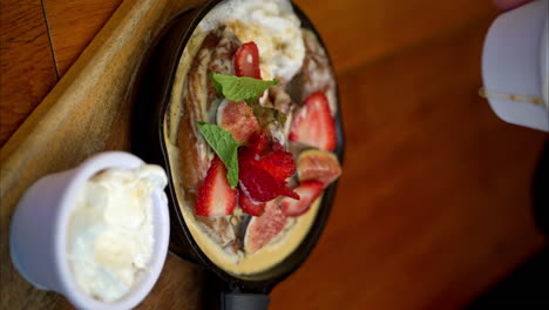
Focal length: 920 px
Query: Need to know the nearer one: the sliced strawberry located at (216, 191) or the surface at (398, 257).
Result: the sliced strawberry located at (216, 191)
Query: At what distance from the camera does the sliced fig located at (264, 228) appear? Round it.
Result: around 47 centimetres
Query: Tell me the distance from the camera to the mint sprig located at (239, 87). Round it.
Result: around 44 centimetres
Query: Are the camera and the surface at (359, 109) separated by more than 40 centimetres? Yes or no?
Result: yes
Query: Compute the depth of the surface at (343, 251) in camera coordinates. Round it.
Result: around 59 centimetres
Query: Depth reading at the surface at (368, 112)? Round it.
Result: around 60 centimetres
